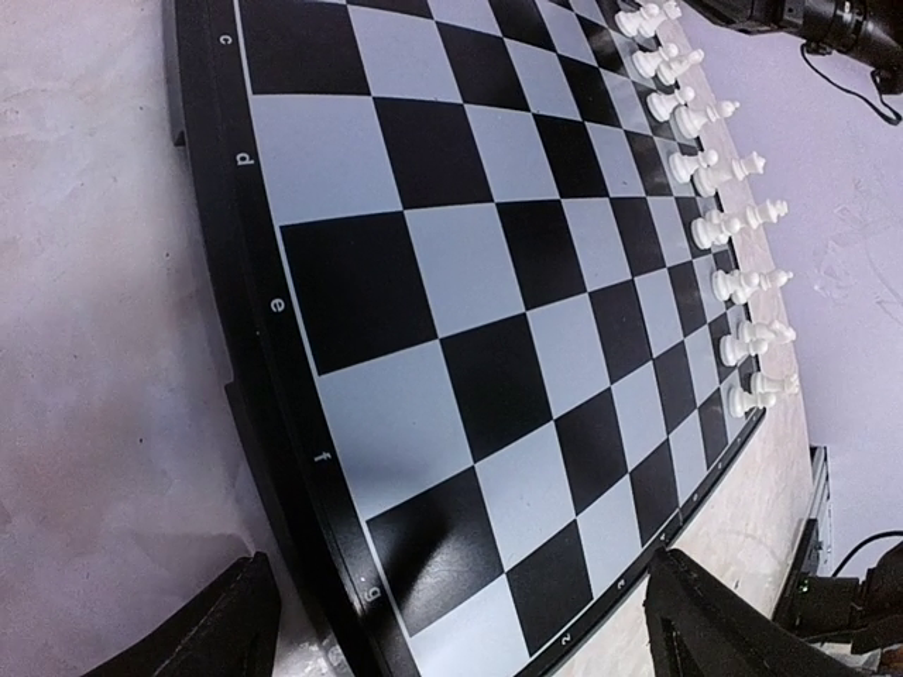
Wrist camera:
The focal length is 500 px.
- Does the hand's line of travel pass the board @ (474, 323) at a distance of 49 mm or less?
- yes
- Tell me the horizontal and vertical moves to align the end effector with the pawn @ (663, 105). Reply in plain English.
- Adjust 127 mm to the right and 100 mm up.
- How far back from the lens is the pawn @ (663, 105)? Reply in plain English.
- Estimated at 259 mm.
- How far forward is the board @ (474, 323), measured from the fingertips along where the gripper points? Reply in plain English.
- 61 mm in the pointing direction.
